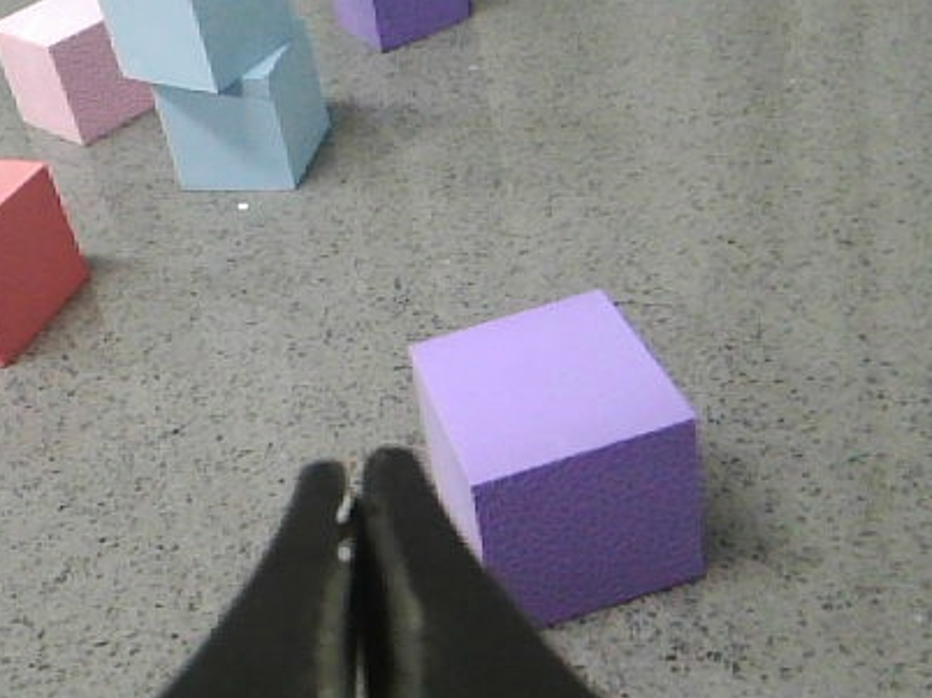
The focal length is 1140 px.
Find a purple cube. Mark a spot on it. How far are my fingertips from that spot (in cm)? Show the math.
Where the fingertips would meet: pixel (379, 543), depth ≈ 11.7 cm
Purple cube: pixel (564, 448), depth ≈ 28.9 cm
Ahead = object depth - fingertip depth = 28.9 - 11.7 = 17.2 cm
Right of the fingertips ≈ 5.1 cm
Down from the fingertips ≈ 2.3 cm
Straight-line distance = sqrt(ahead^2 + right^2 + down^2) = sqrt(17.2^2 + 5.1^2 + 2.3^2) = 18.1 cm
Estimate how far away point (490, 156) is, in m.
0.532
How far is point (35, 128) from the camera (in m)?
0.648
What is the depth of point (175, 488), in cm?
38.9
